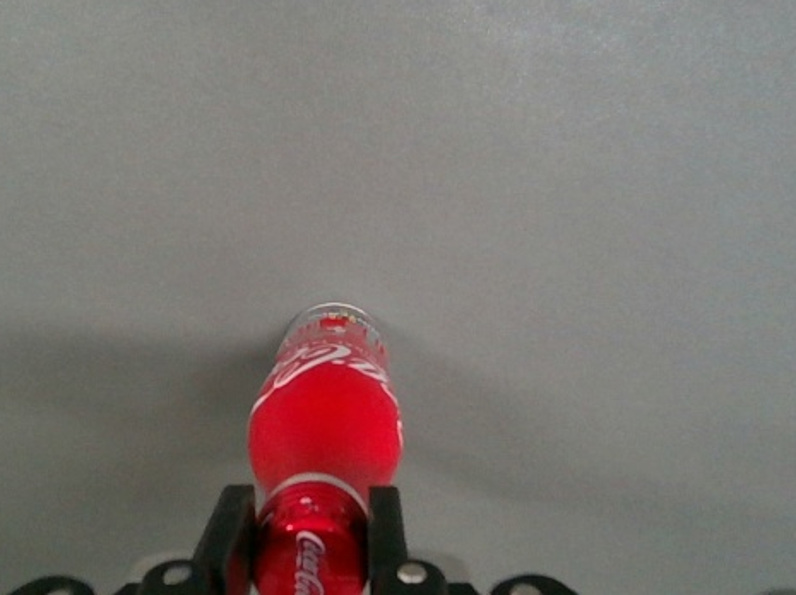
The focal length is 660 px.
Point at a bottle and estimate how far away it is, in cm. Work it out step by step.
Location: (326, 440)
Opposite edges: (252, 462), (398, 462)
Size in the image = 398 - 252 = 146 px
Physical size ~ 4.1 cm
Depth = focal length * physical size / size in the image = 660 * 4.1 / 146 = 18.5 cm
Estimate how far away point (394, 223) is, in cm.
31.5
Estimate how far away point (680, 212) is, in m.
0.31
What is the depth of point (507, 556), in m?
0.34
